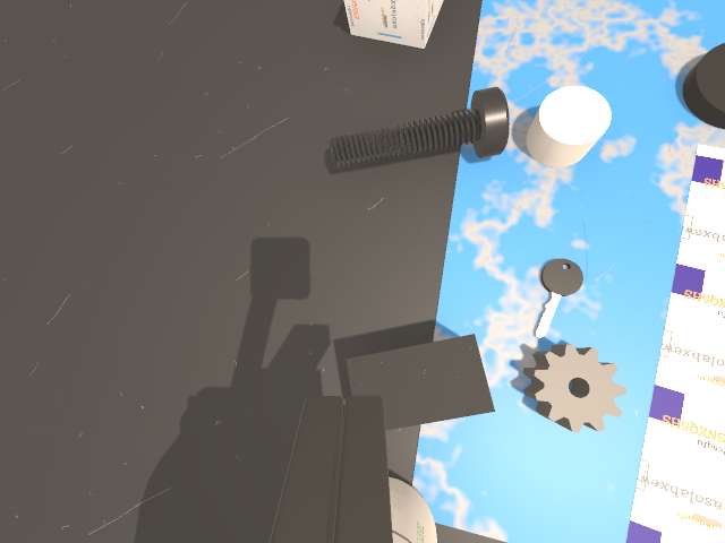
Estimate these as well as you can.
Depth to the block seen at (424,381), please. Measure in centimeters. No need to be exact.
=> 16 centimeters
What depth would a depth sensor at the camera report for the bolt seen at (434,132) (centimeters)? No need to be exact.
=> 21 centimeters
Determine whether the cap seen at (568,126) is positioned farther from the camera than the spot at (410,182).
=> no
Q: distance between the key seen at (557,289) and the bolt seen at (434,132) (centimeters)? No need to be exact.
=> 11 centimeters
